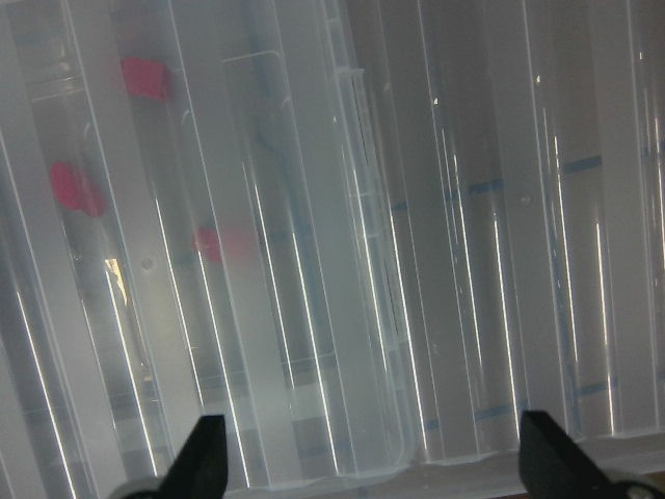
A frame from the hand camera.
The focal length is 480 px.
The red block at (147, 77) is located 265 millimeters from the end effector's fingertips.
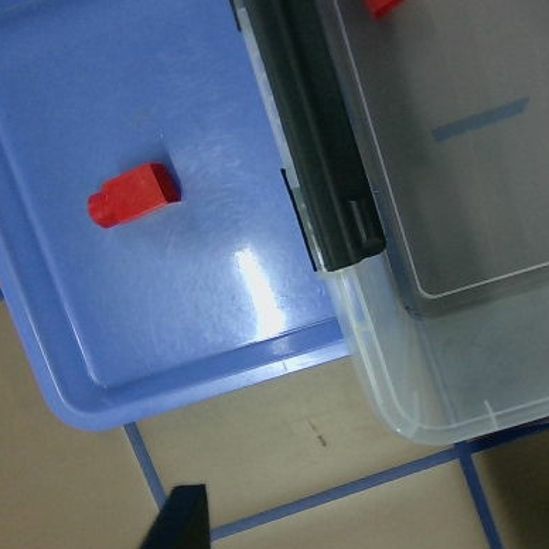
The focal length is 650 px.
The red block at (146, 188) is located 356 millimeters from the end effector's fingertips.
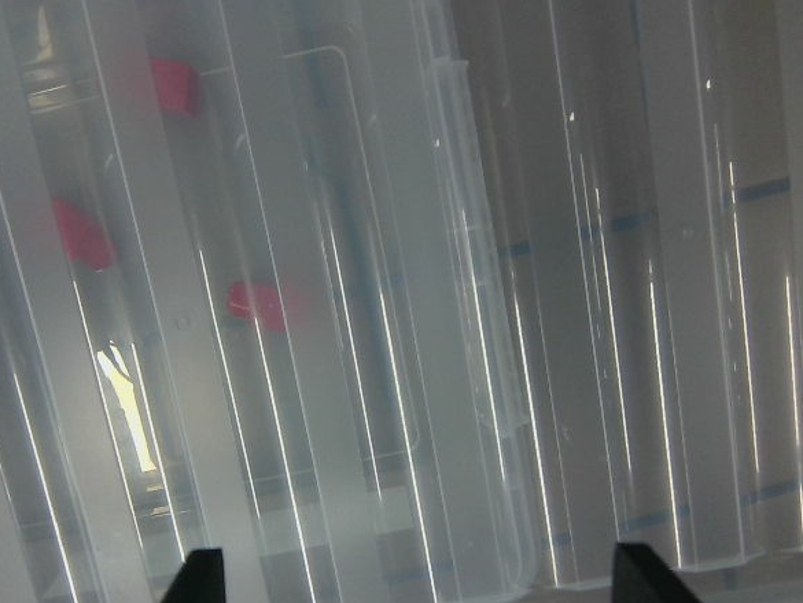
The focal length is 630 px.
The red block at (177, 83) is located 256 millimeters from the end effector's fingertips.
